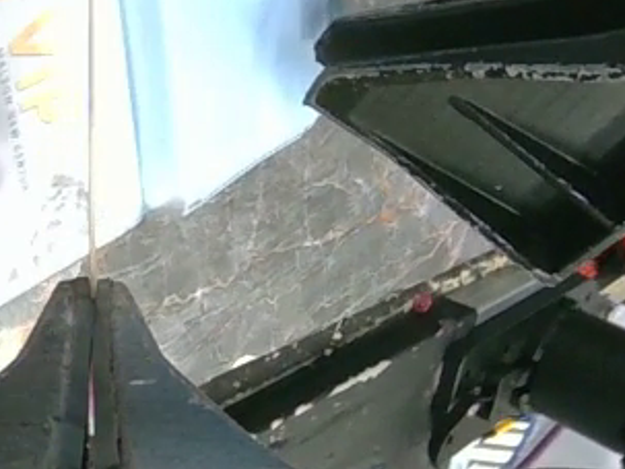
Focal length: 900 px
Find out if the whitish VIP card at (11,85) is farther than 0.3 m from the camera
Nope
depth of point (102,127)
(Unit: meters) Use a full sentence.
Measured from the camera, point (102,127) is 0.213 m away.
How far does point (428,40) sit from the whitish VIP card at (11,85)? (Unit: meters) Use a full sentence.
The whitish VIP card at (11,85) and point (428,40) are 0.118 m apart.
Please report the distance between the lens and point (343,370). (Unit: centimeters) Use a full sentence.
Point (343,370) lies at roughly 39.4 cm from the camera.
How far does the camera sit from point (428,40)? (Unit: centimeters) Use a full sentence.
The camera sees point (428,40) at a depth of 25.3 cm.
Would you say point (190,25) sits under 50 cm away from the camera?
Yep
